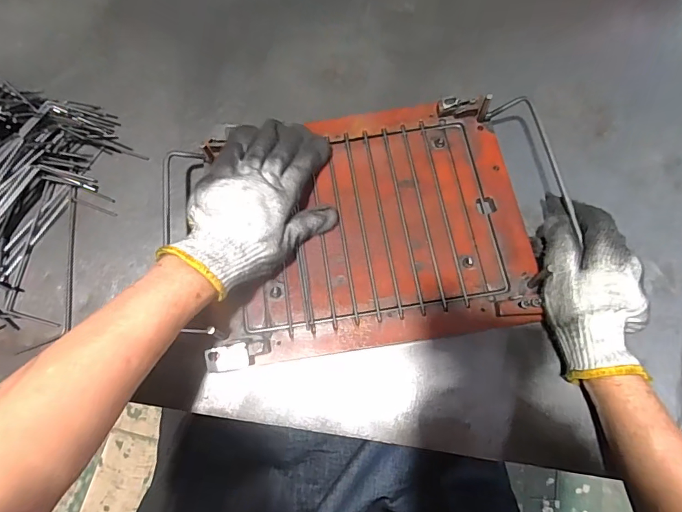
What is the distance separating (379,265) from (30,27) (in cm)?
55.5

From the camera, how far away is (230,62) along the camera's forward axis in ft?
1.662

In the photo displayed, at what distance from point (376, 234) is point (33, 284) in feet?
1.136

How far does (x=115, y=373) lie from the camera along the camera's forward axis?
0.262 m

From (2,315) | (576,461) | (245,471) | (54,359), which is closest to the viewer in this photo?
(54,359)

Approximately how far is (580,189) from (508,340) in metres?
0.183

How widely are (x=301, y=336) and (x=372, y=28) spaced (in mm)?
380

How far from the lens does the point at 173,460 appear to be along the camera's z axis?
494 mm

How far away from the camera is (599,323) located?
323 millimetres

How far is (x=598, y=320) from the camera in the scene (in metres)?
0.323

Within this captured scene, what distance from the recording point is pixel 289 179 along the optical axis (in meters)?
0.383

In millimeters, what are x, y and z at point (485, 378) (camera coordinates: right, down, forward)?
(128, 108, 370)

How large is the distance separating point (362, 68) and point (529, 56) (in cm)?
19.7

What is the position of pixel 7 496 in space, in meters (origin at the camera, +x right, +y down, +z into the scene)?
(-0.168, 0.121, 0.210)

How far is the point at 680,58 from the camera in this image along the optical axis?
0.479 meters

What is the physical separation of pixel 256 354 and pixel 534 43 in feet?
1.552

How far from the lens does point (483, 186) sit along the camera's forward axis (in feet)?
1.359

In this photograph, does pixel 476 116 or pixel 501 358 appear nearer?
pixel 501 358

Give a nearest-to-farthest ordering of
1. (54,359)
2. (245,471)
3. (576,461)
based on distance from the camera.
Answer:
(54,359), (576,461), (245,471)

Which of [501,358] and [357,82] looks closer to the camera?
[501,358]

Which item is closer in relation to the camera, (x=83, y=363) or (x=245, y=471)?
(x=83, y=363)

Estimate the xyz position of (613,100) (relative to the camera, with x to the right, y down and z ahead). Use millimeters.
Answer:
(303, -173, 462)

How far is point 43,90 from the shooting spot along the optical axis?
481mm
